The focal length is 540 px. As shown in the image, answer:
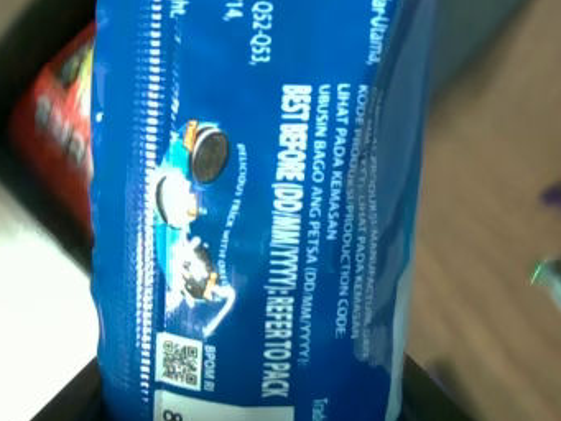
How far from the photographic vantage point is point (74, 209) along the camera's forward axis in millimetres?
349

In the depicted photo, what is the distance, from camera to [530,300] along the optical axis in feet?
1.172

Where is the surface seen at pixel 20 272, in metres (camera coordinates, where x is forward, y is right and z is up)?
(0.380, -0.191, -0.045)

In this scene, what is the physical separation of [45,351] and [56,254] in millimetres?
73

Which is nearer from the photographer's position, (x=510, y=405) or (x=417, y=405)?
(x=417, y=405)

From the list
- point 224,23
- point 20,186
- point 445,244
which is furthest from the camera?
point 445,244

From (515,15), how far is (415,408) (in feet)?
1.113

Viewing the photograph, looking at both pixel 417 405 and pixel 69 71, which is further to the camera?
pixel 69 71

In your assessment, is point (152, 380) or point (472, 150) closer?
point (152, 380)

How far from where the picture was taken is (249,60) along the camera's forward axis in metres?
0.055

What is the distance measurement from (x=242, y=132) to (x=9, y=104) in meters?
0.339

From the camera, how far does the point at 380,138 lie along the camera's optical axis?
5.9cm

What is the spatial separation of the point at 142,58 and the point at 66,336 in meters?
0.369

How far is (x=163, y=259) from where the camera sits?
0.059 m

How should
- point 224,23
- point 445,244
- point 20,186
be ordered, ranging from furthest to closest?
point 445,244 → point 20,186 → point 224,23

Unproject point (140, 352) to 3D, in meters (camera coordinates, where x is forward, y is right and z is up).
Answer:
(0.063, -0.017, -0.017)

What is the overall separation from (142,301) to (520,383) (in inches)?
14.21

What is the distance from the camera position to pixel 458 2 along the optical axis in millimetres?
343

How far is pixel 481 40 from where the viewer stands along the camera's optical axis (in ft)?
1.137

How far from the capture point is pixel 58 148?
1.129 feet

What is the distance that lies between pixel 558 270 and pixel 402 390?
1.069 ft

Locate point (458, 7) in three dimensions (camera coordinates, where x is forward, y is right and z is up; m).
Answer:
(0.343, 0.112, 0.129)

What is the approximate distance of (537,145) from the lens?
350 millimetres
